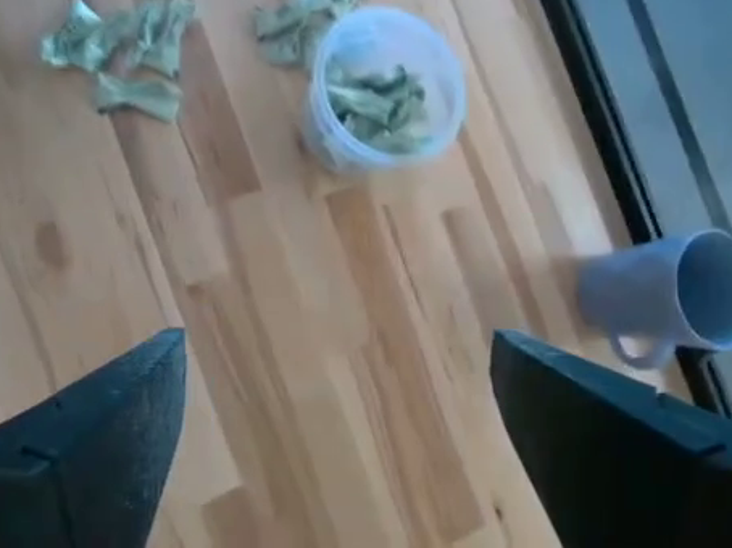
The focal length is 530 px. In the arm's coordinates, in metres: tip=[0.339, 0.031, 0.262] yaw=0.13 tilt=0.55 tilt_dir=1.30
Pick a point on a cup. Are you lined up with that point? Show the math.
Cup: at (673, 290)
Spot straight below the gripper: (222, 337)
Error right in the picture: about 0.309 m
Error up in the picture: about 0.034 m
Picture right, in the arm's axes = (cos(yaw), sin(yaw)) = (cos(0.13), sin(0.13)) = (0.992, 0.130)
Picture up, in the arm's axes = (-sin(yaw), cos(yaw)) = (-0.130, 0.992)
Move = error right * picture right + error up * picture up = 0.309 * (0.992, 0.130) + 0.034 * (-0.130, 0.992) = (0.302, 0.074) m
New position = tip + move = (0.339, 0.031) + (0.302, 0.074) = (0.641, 0.105) m
Distance to move = sqrt(0.302^2 + 0.074^2) = 0.311 m
Lined up (within 0.02 m)? 0.311 >= 0.02, so no
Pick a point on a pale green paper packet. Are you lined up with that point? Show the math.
Pale green paper packet: at (150, 95)
Spot straight below the gripper: (222, 337)
Error right in the picture: about -0.057 m
Error up in the picture: about 0.173 m
Picture right, in the arm's axes = (cos(yaw), sin(yaw)) = (cos(0.13), sin(0.13)) = (0.992, 0.130)
Picture up, in the arm's axes = (-sin(yaw), cos(yaw)) = (-0.130, 0.992)
Move = error right * picture right + error up * picture up = -0.057 * (0.992, 0.130) + 0.173 * (-0.130, 0.992) = (-0.079, 0.164) m
New position = tip + move = (0.339, 0.031) + (-0.079, 0.164) = (0.260, 0.195) m
Distance to move = sqrt((-0.079)^2 + 0.164^2) = 0.182 m
Lined up (within 0.02 m)? 0.182 >= 0.02, so no
